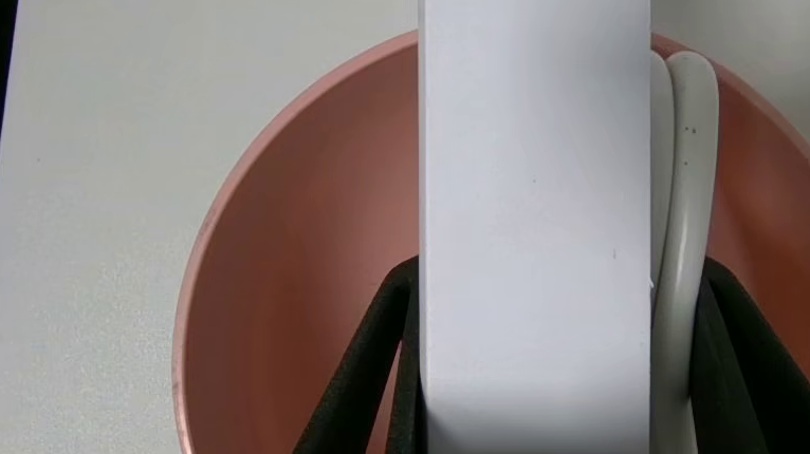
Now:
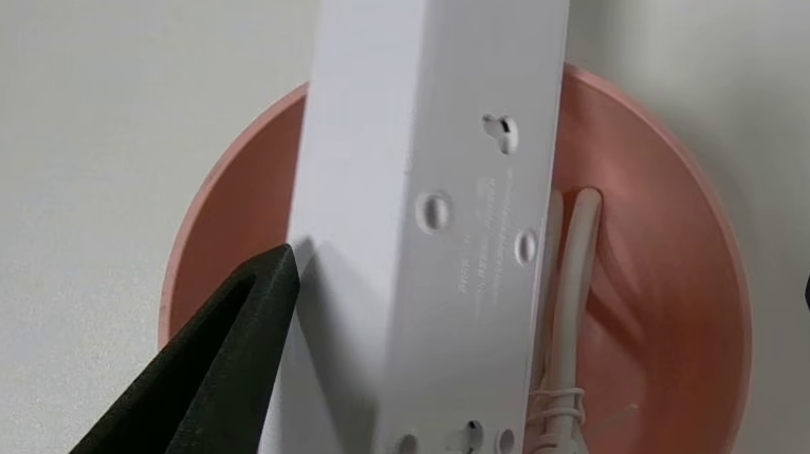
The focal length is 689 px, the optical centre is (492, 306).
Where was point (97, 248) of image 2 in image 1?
[145, 230]
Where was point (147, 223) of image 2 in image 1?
[197, 203]
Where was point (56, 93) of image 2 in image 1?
[103, 60]
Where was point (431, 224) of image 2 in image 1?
moved
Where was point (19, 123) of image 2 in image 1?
[65, 93]
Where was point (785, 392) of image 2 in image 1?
out of view
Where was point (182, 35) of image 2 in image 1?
out of view
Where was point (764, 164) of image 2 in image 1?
out of view
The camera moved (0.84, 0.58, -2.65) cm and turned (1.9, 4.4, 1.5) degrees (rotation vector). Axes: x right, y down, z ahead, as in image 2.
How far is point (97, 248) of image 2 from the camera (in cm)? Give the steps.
Same point in image 1: (145, 230)
Lens distortion: small
With the camera's turn undone = (145, 230) rotated by (-1.9, -4.4, -1.5) degrees = (75, 260)
Shift in x = 75 - 97 = -22 px
Pixels from centre = 75 - 492 = -417 px
Depth = (focal length * move right - pixels from centre * move ahead) / shift = (689 * 0.84 - (-417) * (-2.65)) / (-22) = (578.76 - 1105.05) / (-22) = -526.29 / (-22) = 23.9 cm
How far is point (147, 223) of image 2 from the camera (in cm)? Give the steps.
Same point in image 1: (197, 203)
Lens distortion: small
With the camera's turn undone = (197, 203) rotated by (-1.9, -4.4, -1.5) degrees = (131, 232)
Shift in x = 131 - 147 = -16 px
Pixels from centre = 131 - 492 = -361 px
Depth = (focal length * move right - pixels from centre * move ahead) / shift = (689 * 0.84 - (-361) * (-2.65)) / (-16) = (578.76 - 956.65) / (-16) = -377.89 / (-16) = 23.6 cm
